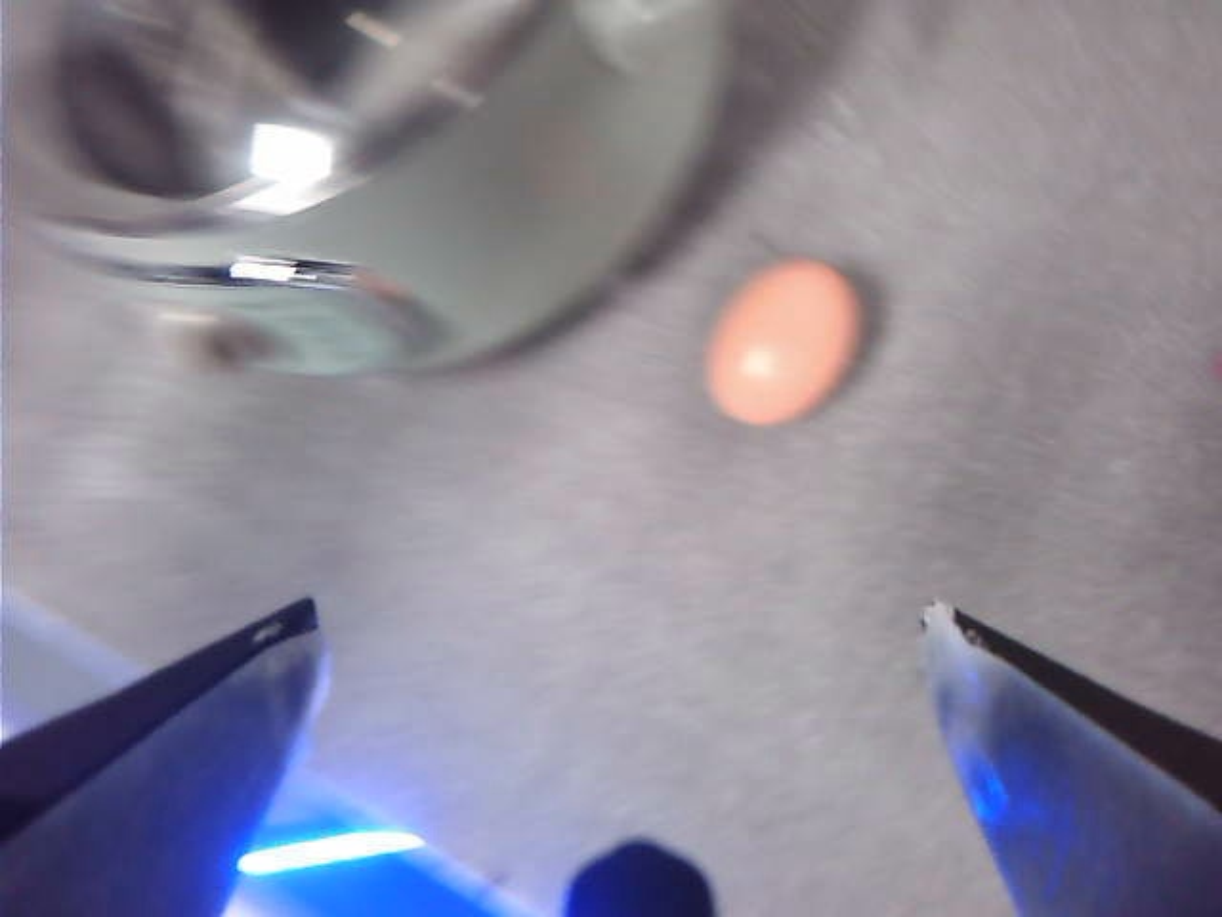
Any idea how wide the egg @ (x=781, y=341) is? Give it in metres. 0.060 metres
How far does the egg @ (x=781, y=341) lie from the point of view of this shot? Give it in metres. 0.282 metres
